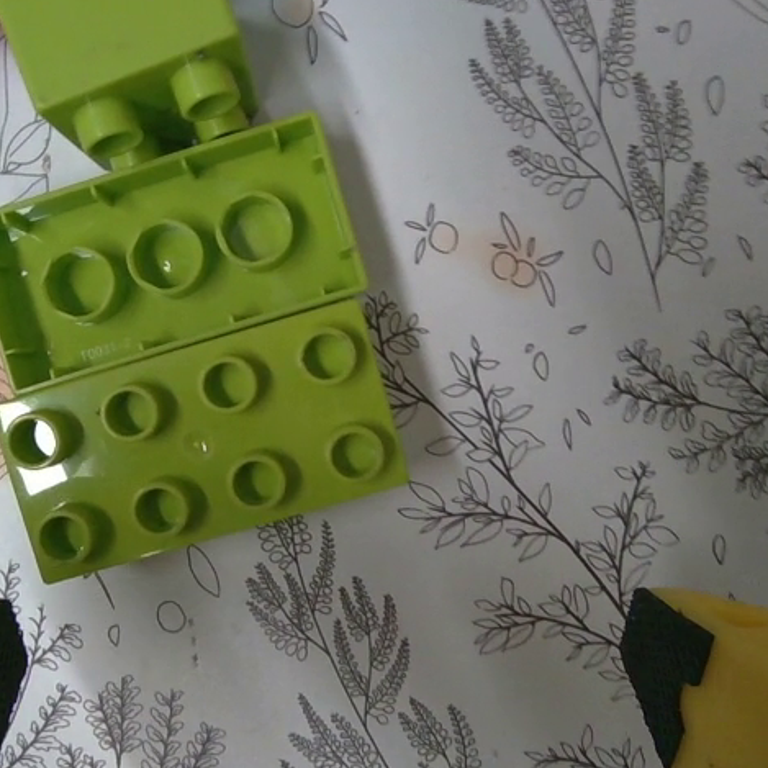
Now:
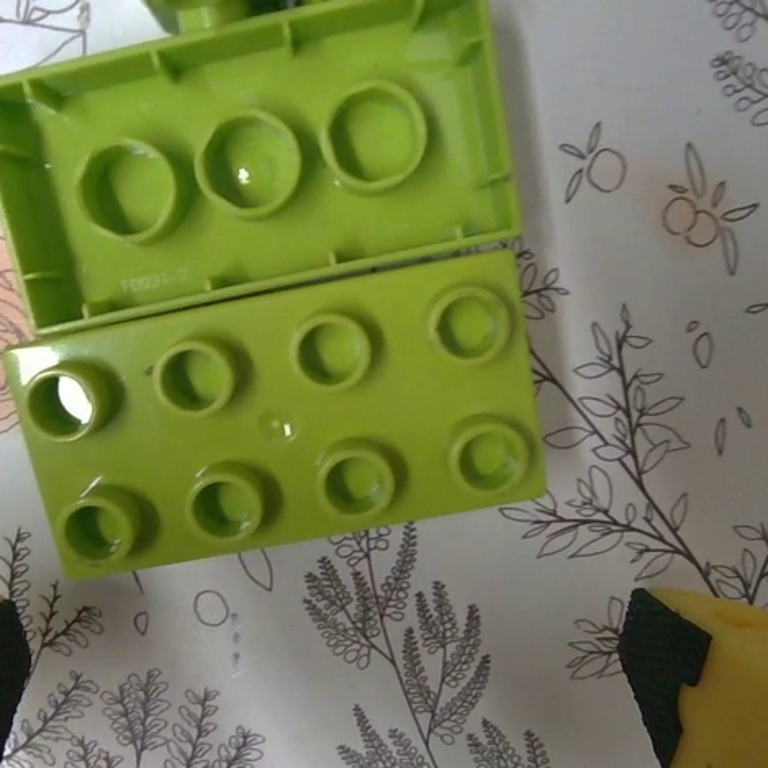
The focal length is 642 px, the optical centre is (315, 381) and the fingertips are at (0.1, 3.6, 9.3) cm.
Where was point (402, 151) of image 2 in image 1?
[279, 238]
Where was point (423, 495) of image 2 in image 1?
[312, 488]
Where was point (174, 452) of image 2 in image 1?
[120, 471]
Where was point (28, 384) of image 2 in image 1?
[8, 427]
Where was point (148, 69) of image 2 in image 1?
[89, 198]
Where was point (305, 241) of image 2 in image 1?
[215, 309]
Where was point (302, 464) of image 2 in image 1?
[217, 472]
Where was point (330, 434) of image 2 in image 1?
[237, 448]
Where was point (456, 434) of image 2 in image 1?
[328, 438]
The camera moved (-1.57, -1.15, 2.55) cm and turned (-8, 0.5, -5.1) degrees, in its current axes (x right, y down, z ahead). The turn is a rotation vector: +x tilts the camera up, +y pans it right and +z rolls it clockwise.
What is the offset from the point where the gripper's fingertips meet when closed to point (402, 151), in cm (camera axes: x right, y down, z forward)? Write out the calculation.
Same point in image 1: (279, 238)
Lens distortion: small
With the camera's turn undone = (279, 238) rotated by (8, -0.5, 5.1) degrees = (289, 137)
Parallax in x = 289 − 402 = -113 px
Pixels from centre = 289 − 315 = -26 px
Depth = (focal length × move right − pixels from centre × move ahead) / parallax = (642 × (-1.57) − (-26) × 2.55) / (-113) = (-1007.94 − (-66.3)) / (-113) = -941.64 / (-113) = 8.3 cm
Right of the camera = (x − centre x) × depth / focal length = (402 − 315) × 8.3 / 642 = 1.1 cm
Down from the camera = (y − centre y) × depth / focal length = (151 − 381) × 8.3 / 642 = -3.0 cm
From the fingertips = (right, down, depth) − fingertips = (1.1, -3.0, 8.3) − (0.1, 3.6, 9.3) = (1.0, -6.6, -1.0) cm
Would the fingertips close on that exact spot? no
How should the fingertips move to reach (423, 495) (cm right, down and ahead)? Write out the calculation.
Same point in image 1: (312, 488)
Lens distortion: small
With the camera's turn undone = (312, 488) rotated by (8, -0.5, 5.1) degrees = (301, 397)
Parallax in x = 301 − 423 = -122 px
Pixels from centre = 301 − 315 = -14 px
Depth = (focal length × move right − pixels from centre × move ahead) / parallax = (642 × (-1.57) − (-14) × 2.55) / (-122) = (-1007.94 − (-35.7)) / (-122) = -972.24 / (-122) = 8.0 cm
Right of the camera = (x − centre x) × depth / focal length = (423 − 315) × 8.0 / 642 = 1.3 cm
Down from the camera = (y − centre y) × depth / focal length = (495 − 381) × 8.0 / 642 = 1.4 cm
From the fingertips = (right, down, depth) − fingertips = (1.3, 1.4, 8.0) − (0.1, 3.6, 9.3) = (1.2, -2.2, -1.3) cm
Would the fingertips close on that exact spot? no
